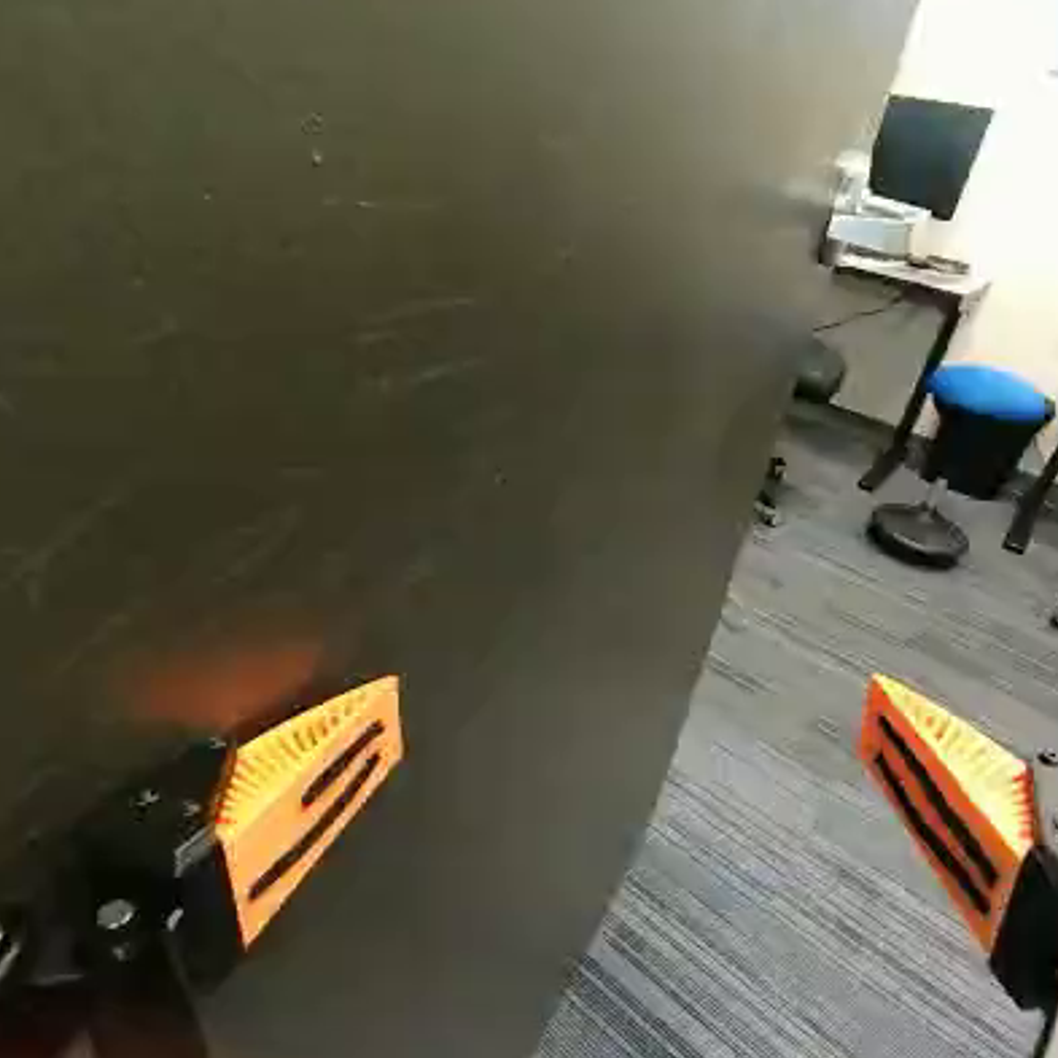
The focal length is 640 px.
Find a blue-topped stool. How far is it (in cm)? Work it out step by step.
Location: (992, 413)
Opposite edges: (891, 554), (1007, 373)
Size in pixels = √((1007 - 891)² + (554 - 373)²) = 215 px
True size ≈ 61.8 cm
Distance from the camera = focal length · true size / size in pixels = 640 · 61.8 / 215 = 184.0 cm
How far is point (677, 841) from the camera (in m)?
1.13
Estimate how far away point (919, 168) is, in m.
2.32
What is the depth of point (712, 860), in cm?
111.3
